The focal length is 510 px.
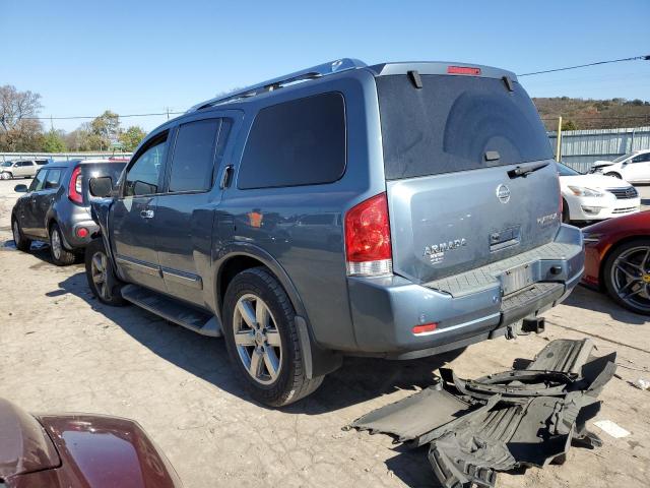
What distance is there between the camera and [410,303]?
102 inches

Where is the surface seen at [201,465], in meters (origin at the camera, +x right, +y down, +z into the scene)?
(-0.69, 1.24, 2.87)

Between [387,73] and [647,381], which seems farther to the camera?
[647,381]

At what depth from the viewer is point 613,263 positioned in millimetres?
5000

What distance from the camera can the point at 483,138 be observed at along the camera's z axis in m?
3.15

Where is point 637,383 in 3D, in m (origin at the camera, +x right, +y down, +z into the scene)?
(2.15, 0.96, 3.50)

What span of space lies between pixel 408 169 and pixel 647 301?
137 inches

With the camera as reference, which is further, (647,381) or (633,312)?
(633,312)

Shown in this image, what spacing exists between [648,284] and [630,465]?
271 centimetres

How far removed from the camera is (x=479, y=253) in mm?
2973

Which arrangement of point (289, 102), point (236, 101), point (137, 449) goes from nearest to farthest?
point (137, 449) → point (289, 102) → point (236, 101)

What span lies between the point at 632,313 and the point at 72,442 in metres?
4.99

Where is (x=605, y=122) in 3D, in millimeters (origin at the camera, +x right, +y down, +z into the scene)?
(29005, -12535, 52562)

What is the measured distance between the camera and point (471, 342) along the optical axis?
2.86m

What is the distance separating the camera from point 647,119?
46.0m

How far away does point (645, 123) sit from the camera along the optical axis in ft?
151

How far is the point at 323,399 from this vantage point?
3.51 m

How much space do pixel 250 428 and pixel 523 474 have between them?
1602 mm

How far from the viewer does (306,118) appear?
3121mm

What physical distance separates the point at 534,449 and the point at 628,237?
10.3ft

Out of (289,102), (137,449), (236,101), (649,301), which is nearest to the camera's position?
(137,449)

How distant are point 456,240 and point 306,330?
39.6 inches

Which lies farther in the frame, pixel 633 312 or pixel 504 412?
pixel 633 312
